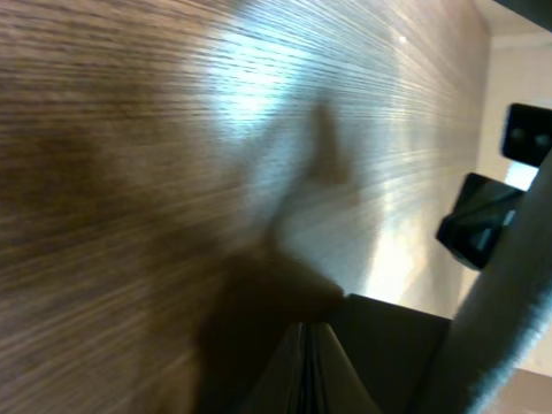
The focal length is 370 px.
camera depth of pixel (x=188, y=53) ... 0.145 metres
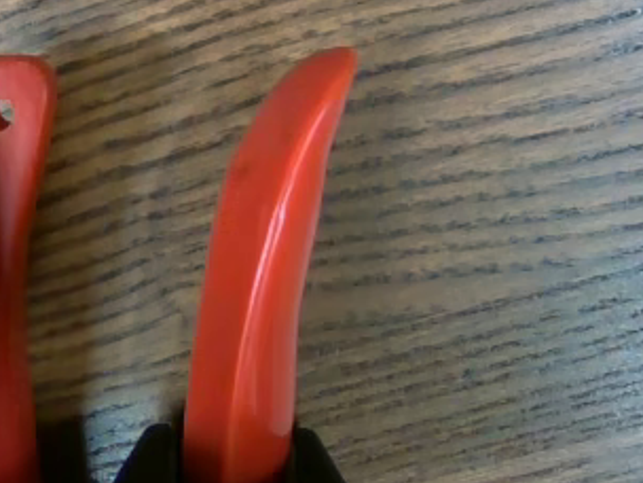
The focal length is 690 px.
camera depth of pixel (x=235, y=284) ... 0.080 metres
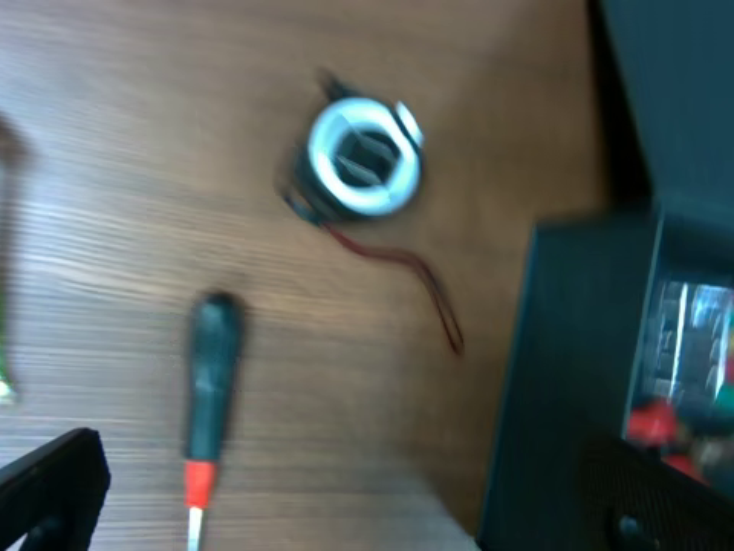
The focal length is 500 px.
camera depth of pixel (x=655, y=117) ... 0.223 metres
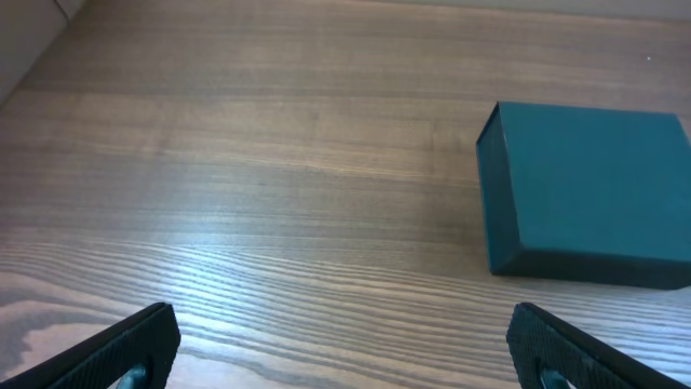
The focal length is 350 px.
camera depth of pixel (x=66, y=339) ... 0.353 metres
